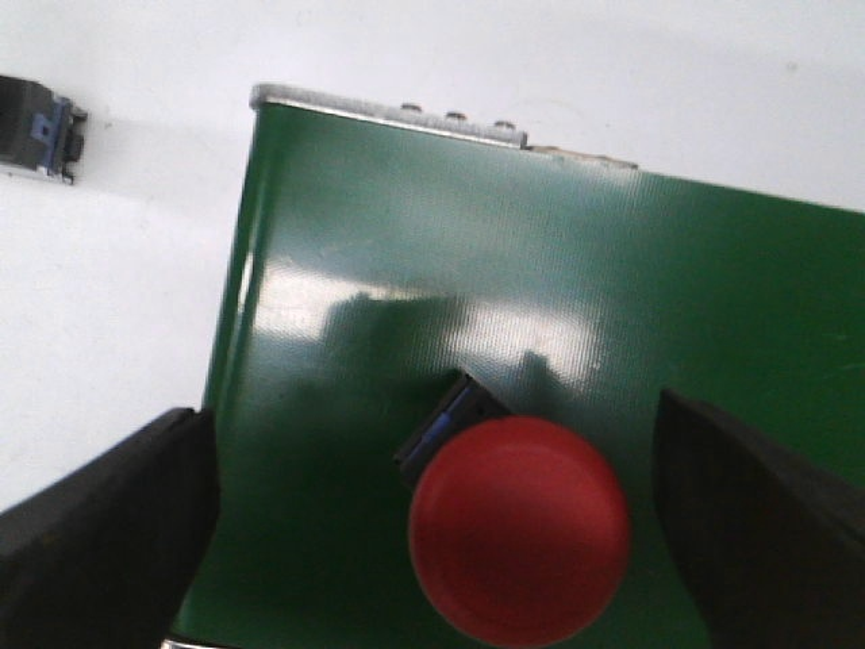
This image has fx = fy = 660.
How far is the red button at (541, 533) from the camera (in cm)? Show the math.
Physical size: about 3.7 cm
Edge pixels: (410, 525), (628, 539)
Apparent size = sqrt((628 - 410)^2 + (539 - 525)^2) = 218 px
Distance = focal length * physical size / apparent size = 660 * 3.7 / 218 = 11.2 cm
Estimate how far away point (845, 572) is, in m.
0.07
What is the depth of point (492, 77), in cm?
25.9
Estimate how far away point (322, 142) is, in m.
0.19
